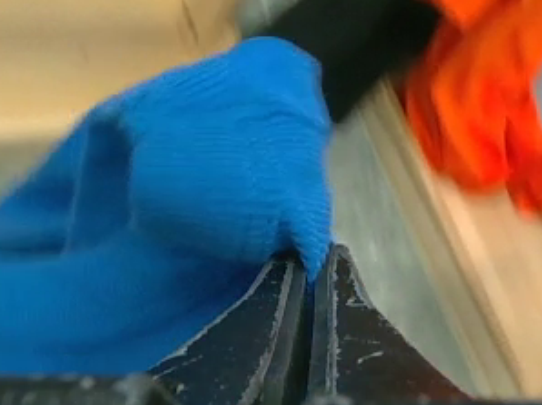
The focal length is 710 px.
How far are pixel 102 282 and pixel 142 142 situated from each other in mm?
39

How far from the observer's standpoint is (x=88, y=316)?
0.565 feet

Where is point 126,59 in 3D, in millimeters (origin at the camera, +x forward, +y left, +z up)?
(668, 131, 133)

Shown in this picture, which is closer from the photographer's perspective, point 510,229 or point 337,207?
point 337,207

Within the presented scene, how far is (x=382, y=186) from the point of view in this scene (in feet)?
2.516

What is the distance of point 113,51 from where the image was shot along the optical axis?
0.665 metres

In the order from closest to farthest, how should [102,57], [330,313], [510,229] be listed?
[330,313]
[102,57]
[510,229]

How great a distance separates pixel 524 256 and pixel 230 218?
75.5 cm

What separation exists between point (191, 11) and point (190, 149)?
0.584 meters

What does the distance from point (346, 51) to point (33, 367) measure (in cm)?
48.9

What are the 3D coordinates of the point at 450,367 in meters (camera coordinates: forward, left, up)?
(0.701, -0.179, -0.165)

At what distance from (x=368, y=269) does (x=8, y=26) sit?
0.395m

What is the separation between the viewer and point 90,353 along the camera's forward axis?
0.173m

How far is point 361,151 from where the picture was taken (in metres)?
0.772

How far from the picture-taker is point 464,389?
27.44 inches

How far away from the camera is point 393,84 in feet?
2.478

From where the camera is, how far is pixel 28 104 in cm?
60.1

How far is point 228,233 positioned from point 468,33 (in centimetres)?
55.6

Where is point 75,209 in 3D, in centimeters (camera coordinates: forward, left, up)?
(18.1, 4.7, -0.2)

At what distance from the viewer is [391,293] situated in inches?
27.84

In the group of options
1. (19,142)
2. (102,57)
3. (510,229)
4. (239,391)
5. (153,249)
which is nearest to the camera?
(239,391)

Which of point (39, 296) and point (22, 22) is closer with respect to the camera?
point (39, 296)
